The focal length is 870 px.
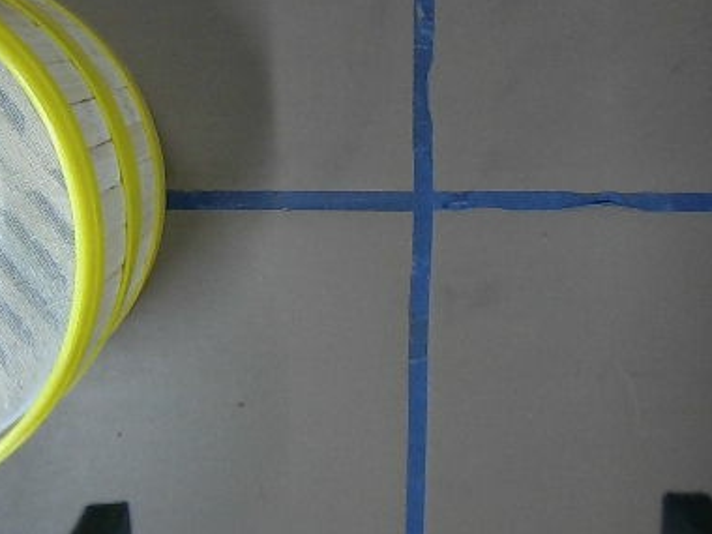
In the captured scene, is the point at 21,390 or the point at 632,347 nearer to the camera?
the point at 21,390

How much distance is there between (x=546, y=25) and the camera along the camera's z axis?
0.422 m

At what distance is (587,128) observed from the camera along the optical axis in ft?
1.424

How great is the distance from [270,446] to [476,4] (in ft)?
0.825

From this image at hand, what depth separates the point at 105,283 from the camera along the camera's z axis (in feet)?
1.133

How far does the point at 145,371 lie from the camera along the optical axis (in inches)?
18.09

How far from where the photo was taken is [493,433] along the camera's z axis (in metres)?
0.471

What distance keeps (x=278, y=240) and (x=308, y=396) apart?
8.5cm

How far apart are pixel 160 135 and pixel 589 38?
217 mm

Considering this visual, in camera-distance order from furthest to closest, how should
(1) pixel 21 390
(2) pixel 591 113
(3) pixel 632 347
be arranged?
(3) pixel 632 347 > (2) pixel 591 113 > (1) pixel 21 390

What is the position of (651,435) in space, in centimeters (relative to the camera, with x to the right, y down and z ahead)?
(15.5, 8.8, 47.2)

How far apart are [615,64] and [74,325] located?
28.2 centimetres

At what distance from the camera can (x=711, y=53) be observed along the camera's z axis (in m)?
0.426

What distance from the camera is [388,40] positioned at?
42.2cm

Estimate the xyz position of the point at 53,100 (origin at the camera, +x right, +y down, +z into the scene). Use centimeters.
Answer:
(-10.9, -6.0, 30.8)

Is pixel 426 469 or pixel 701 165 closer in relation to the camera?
pixel 701 165

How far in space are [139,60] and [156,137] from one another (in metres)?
0.039

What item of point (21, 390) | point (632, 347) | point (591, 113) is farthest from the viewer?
point (632, 347)

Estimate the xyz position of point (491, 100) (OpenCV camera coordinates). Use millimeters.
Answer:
(67, -83, 430)

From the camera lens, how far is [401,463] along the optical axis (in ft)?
1.554

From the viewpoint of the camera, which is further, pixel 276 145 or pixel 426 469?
pixel 426 469

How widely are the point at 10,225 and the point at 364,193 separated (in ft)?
0.563

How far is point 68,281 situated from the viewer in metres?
0.355
